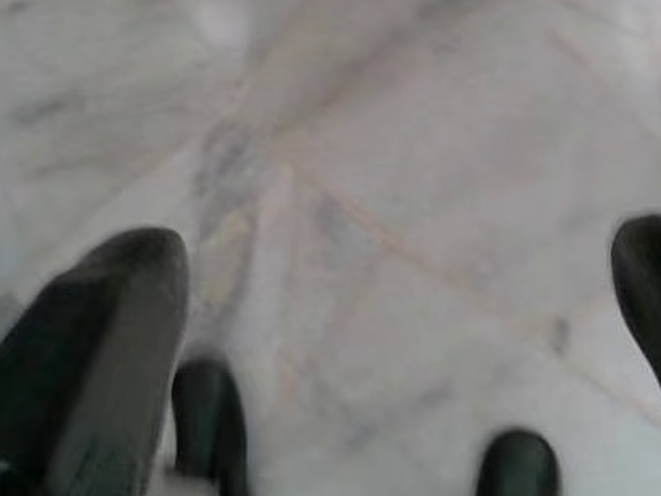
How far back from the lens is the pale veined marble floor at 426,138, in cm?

66.5 cm from the camera.

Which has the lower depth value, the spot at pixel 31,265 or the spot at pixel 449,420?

The spot at pixel 449,420.

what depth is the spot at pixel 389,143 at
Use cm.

I'd say 67.3 cm.

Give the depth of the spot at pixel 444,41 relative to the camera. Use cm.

Looks like 68.2 cm.

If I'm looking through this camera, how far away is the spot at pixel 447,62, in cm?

The camera is 67.7 cm from the spot at pixel 447,62.

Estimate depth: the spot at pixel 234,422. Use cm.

The spot at pixel 234,422 sits about 61.5 cm away.

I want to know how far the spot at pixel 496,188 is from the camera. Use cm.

The camera is 63.9 cm from the spot at pixel 496,188.

